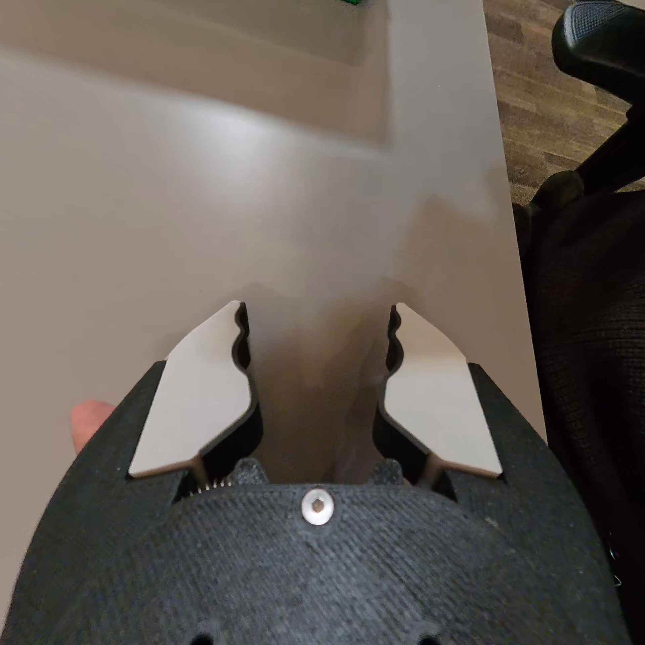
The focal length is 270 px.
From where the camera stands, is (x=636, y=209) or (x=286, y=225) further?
(x=636, y=209)

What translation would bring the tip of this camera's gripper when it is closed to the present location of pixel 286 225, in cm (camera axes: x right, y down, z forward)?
(-2.0, -4.9, 2.0)

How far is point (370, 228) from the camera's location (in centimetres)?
17.8

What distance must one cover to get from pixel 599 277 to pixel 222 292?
0.907 ft

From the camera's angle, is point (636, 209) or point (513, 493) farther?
point (636, 209)

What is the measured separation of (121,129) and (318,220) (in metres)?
0.122

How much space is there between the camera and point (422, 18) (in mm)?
244

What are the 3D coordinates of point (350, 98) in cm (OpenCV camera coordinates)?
(2.1, -16.6, 20.1)

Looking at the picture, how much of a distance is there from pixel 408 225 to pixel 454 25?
0.762 ft

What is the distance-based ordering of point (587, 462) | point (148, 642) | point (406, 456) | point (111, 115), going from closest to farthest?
point (148, 642)
point (406, 456)
point (111, 115)
point (587, 462)

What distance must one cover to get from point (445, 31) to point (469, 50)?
0.027m

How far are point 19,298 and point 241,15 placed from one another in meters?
0.236

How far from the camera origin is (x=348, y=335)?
0.157 meters

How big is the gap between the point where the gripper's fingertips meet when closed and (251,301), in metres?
0.038

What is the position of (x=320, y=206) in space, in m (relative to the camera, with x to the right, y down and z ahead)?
(-0.001, -0.074, 0.173)

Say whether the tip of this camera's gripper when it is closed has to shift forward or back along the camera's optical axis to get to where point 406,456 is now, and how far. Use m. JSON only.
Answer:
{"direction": "back", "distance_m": 0.076}

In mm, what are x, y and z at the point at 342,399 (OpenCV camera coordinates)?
(11, 42, 147)

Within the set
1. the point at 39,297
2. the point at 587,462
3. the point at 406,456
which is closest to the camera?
the point at 406,456

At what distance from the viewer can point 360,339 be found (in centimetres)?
15.8

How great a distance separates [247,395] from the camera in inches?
3.02

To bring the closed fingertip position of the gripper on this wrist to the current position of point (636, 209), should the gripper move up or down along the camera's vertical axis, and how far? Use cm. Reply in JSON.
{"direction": "up", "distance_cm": 8.3}

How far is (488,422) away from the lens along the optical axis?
0.070 metres

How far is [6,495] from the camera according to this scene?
0.106 meters

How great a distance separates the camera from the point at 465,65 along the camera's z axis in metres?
0.244

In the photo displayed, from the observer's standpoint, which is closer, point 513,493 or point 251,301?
point 513,493

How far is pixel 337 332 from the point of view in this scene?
15.6cm
